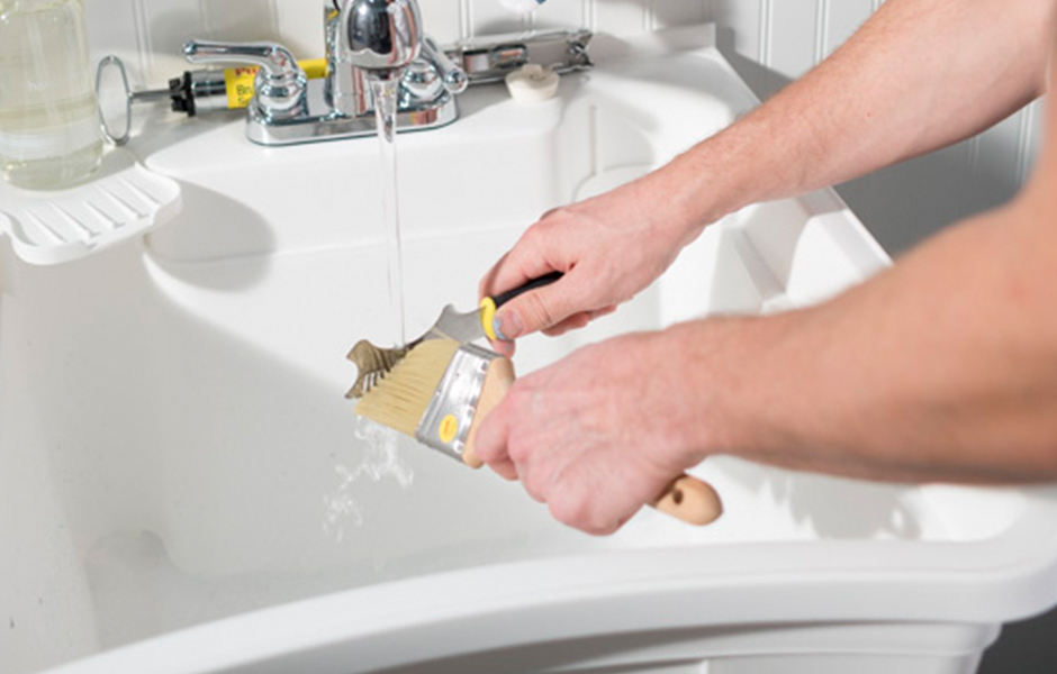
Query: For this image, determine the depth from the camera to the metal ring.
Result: 1.67 metres
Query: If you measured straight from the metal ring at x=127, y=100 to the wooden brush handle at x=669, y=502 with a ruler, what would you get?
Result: 0.66 metres
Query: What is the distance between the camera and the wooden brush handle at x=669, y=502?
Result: 1.22 metres
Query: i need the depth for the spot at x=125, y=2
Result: 1.70 metres
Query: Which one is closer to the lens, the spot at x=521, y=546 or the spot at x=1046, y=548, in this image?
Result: the spot at x=1046, y=548
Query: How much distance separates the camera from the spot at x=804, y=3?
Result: 1.84 metres
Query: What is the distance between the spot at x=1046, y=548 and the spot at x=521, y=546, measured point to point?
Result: 0.61 metres
